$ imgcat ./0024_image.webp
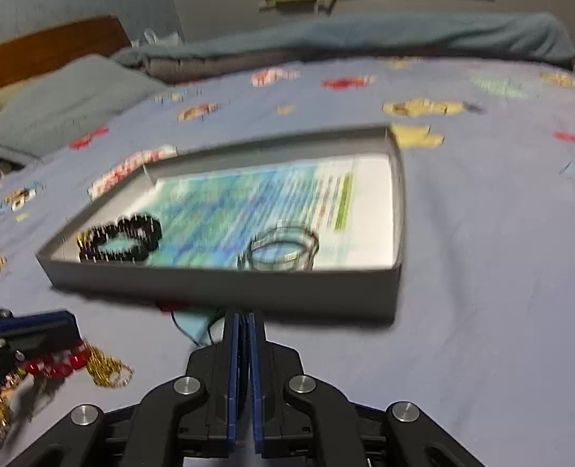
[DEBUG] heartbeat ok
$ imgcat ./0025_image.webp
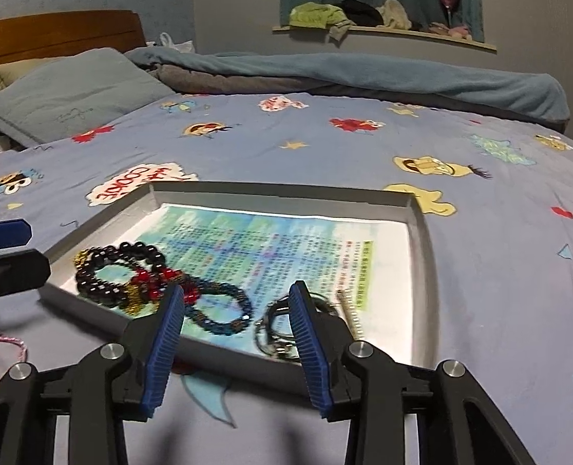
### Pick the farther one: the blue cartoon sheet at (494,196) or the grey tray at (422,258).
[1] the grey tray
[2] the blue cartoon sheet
2

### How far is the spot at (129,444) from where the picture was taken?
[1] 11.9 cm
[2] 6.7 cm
1

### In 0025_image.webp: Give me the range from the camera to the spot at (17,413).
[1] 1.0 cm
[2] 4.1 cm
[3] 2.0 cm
2

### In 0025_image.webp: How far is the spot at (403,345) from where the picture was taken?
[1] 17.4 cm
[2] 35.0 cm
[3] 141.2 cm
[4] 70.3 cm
1

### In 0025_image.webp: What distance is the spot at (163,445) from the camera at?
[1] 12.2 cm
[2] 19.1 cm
1

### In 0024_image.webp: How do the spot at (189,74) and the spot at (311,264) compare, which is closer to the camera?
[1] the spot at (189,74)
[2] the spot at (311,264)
2

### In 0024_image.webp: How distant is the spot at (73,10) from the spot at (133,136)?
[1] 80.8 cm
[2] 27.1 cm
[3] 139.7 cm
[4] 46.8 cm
3

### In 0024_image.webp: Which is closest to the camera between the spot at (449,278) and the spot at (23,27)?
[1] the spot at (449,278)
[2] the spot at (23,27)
1

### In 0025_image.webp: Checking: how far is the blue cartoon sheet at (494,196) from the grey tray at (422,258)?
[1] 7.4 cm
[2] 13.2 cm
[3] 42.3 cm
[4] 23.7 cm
4

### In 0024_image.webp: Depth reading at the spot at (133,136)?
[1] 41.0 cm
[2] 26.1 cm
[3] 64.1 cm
3

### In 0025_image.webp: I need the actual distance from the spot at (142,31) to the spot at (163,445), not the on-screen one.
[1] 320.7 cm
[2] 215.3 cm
2

